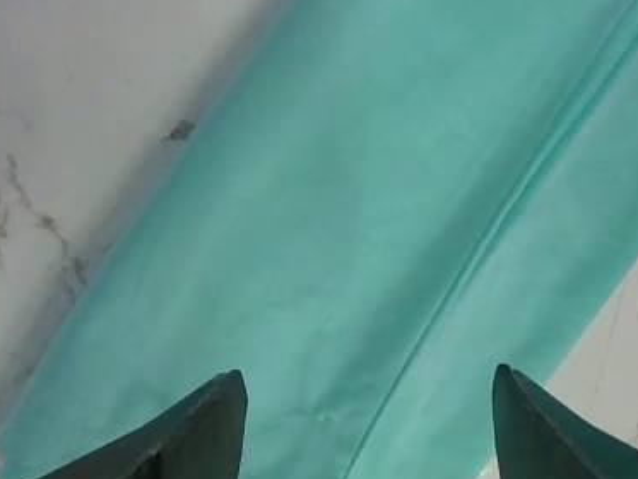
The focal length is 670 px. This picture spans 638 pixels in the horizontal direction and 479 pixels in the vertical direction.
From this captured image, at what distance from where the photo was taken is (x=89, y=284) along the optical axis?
211mm

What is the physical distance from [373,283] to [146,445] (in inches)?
6.78

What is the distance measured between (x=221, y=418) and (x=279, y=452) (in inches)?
5.75

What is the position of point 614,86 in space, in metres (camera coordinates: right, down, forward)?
(0.129, -0.067, 0.289)

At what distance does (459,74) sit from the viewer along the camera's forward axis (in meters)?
0.25

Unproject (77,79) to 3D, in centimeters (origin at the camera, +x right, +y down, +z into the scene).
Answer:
(-6.7, -4.4, 19.6)

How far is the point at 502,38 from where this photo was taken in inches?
10.13

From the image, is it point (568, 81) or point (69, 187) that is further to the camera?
point (568, 81)

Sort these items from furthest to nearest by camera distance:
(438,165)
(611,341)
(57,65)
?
(611,341)
(438,165)
(57,65)

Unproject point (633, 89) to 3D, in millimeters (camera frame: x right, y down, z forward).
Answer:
(141, -67, 295)

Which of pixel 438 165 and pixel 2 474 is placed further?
pixel 438 165

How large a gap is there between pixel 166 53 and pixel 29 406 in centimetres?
11.4

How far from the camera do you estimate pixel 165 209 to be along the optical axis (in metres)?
0.22

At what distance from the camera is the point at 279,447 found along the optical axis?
26.1 centimetres

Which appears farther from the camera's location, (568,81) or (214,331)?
(568,81)

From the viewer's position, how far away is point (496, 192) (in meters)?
0.28

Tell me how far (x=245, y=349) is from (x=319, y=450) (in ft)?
0.20

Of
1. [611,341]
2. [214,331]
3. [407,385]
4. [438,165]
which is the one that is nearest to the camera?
[214,331]

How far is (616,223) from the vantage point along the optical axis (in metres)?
0.31

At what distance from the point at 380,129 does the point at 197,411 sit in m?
0.15

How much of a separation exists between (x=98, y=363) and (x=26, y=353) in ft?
0.07

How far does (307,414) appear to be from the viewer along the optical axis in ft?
0.86

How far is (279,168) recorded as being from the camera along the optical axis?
23.0cm
